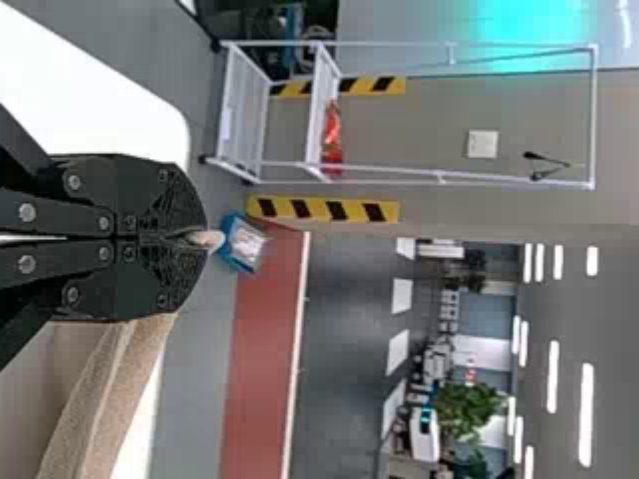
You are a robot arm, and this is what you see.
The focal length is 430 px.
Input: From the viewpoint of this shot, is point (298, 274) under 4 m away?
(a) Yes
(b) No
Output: (a)
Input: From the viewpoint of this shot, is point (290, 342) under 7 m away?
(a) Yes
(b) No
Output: (a)
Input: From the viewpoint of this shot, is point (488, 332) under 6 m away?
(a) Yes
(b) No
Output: (b)
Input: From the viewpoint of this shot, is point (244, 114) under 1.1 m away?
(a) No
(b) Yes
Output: (a)
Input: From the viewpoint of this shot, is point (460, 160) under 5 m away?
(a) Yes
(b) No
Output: (a)
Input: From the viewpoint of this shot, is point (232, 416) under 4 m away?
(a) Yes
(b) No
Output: (a)
